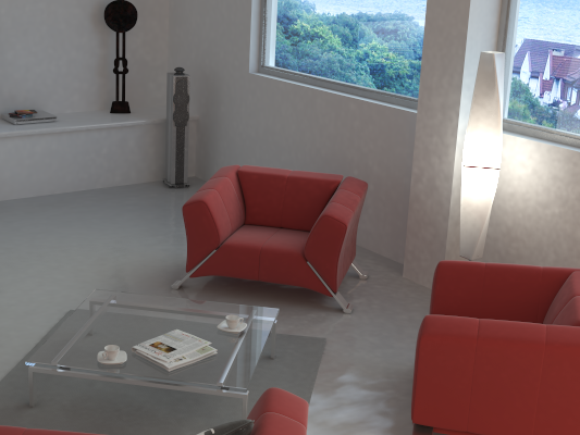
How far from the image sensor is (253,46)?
8.89m

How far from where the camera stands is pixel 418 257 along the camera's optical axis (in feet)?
23.6

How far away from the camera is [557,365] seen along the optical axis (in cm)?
459

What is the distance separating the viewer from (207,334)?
5375mm

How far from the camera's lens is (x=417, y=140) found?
703 cm

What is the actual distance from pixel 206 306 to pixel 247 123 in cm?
358

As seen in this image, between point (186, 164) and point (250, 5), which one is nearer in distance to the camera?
point (250, 5)

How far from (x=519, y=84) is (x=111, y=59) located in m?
4.59

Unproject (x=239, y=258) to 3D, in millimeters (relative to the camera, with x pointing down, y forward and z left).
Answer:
(278, 6598, 344)

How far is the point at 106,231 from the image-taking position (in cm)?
802

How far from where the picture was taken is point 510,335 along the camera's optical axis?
4.63 metres

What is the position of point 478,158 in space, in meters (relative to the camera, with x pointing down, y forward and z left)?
(-0.38, 6.28, -1.20)

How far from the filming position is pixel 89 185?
924cm

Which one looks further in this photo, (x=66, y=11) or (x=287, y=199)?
(x=66, y=11)

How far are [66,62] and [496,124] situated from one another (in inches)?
191

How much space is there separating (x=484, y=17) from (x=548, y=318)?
2.30 meters

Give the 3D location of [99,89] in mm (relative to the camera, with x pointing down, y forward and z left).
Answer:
(-1303, 9700, 1939)

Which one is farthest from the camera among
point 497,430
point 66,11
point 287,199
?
point 66,11

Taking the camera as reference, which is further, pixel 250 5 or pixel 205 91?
pixel 205 91

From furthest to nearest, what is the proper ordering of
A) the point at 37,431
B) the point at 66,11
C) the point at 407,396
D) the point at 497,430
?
the point at 66,11 > the point at 407,396 > the point at 497,430 > the point at 37,431

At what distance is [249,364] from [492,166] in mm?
2236

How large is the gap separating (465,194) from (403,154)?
3.83 feet

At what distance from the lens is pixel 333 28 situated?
26.6 ft
